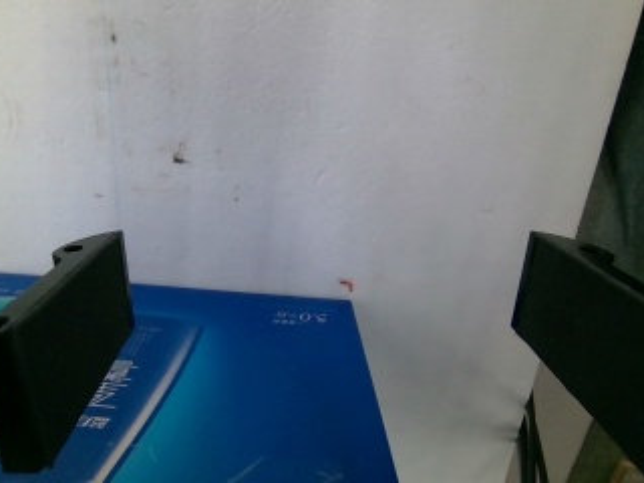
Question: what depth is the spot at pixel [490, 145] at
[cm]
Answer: ~27.3 cm.

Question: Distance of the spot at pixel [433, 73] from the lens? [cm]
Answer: ~25.6 cm.

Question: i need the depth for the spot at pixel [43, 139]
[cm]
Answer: ~25.0 cm.

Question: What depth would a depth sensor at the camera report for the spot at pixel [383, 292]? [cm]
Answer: ~29.8 cm.

